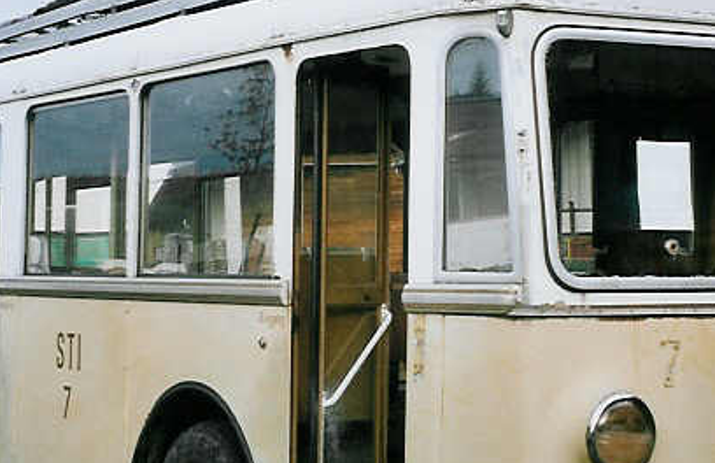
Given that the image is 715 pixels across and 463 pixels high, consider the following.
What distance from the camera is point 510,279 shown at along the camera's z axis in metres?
4.91

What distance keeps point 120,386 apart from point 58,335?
629 mm

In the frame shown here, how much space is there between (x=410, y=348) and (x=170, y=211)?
170 cm

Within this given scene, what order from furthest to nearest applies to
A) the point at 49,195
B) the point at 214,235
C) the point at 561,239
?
the point at 49,195
the point at 214,235
the point at 561,239

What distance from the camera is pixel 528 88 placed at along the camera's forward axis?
497 cm

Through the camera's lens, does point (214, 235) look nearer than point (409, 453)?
No

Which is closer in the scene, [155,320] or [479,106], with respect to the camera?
[479,106]

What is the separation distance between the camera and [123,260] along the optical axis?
677cm

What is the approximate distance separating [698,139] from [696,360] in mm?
817

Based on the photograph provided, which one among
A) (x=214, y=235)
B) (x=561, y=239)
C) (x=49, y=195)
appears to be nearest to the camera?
(x=561, y=239)

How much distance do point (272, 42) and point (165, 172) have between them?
2.83 ft

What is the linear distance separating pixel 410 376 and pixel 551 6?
1.27m

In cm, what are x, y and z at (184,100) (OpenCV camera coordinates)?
(-70, -53, 648)

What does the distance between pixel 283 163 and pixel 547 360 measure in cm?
148

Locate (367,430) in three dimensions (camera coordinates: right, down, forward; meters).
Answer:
(0.04, 0.73, 5.79)

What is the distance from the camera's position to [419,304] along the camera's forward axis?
16.9 ft

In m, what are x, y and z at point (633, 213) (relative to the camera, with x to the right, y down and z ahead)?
(0.91, -0.06, 5.17)

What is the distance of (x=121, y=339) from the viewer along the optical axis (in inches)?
264

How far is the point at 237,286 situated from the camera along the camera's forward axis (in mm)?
5992

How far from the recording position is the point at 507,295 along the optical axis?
4895 mm

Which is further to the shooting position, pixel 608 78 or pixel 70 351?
pixel 70 351

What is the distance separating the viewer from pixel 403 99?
586 centimetres

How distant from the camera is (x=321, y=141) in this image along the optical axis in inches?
228
